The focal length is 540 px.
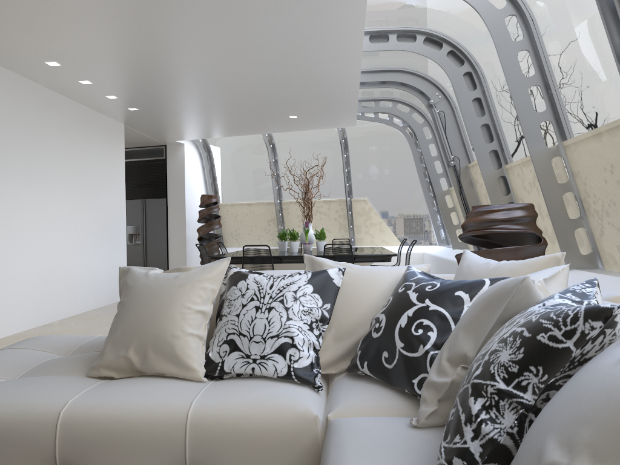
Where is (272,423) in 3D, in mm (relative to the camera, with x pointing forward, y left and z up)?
(1815, 126, -646)

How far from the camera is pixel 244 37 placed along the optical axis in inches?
198

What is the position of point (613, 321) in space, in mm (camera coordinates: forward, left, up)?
(984, -555, -162)

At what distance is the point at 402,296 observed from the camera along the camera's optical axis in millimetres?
2072

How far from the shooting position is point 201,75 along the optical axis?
6.25 meters

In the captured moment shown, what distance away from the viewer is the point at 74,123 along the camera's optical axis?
23.9ft

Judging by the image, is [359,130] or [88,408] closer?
[88,408]

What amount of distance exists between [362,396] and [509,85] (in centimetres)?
327

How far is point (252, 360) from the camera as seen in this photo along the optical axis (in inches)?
83.7

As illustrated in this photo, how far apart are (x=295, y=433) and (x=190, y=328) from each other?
2.21 feet

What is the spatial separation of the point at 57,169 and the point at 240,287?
547cm

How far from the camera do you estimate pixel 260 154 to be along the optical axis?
37.6ft

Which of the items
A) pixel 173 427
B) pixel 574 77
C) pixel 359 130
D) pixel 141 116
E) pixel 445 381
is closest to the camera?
pixel 445 381

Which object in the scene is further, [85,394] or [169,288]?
[169,288]

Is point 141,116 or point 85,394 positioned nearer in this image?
point 85,394

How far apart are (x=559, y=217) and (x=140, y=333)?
340 cm

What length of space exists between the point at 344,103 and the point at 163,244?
5.30m

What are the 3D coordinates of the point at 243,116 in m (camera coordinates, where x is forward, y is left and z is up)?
(8.48, 1.05, 1.83)

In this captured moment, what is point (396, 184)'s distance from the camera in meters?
10.8

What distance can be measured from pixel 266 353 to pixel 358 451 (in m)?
0.74

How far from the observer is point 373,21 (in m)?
5.61

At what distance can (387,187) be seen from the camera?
10867mm

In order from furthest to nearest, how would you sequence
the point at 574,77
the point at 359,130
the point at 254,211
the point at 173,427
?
the point at 254,211, the point at 359,130, the point at 574,77, the point at 173,427
